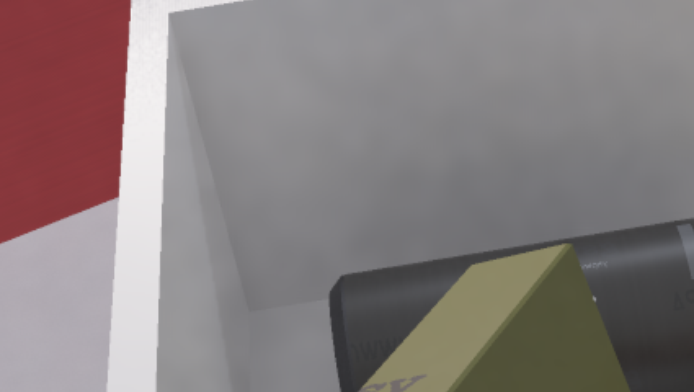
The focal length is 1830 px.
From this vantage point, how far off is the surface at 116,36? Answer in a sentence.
The depth of the surface at 116,36 is 895 mm.
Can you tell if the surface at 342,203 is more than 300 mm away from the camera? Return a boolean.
true
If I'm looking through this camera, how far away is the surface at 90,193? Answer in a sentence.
The depth at the surface at 90,193 is 938 mm.
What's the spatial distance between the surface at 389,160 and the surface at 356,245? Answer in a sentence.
A straight line from the surface at 389,160 to the surface at 356,245 would be 35 mm long.
